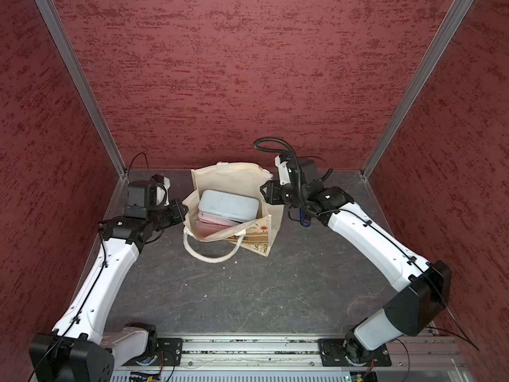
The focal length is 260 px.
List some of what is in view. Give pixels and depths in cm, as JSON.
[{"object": "aluminium mounting rail", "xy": [199, 352], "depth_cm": 76.4}]
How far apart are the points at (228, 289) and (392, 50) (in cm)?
96.6
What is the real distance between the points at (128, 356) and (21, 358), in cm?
36.6
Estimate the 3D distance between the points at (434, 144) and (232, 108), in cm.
71.1
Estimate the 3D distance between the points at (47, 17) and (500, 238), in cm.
138.0
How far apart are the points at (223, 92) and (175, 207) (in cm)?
50.5
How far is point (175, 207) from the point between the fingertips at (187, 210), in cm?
10.7
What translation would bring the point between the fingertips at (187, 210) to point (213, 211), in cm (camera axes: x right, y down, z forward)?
7.3, 0.8, 9.8
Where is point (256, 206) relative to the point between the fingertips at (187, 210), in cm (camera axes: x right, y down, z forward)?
22.0, -1.0, 9.7
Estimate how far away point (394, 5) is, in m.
0.749
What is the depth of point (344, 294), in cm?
87.2
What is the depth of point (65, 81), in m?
0.857
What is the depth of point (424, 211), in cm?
90.1
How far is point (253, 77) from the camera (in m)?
0.905
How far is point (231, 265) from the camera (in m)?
0.928
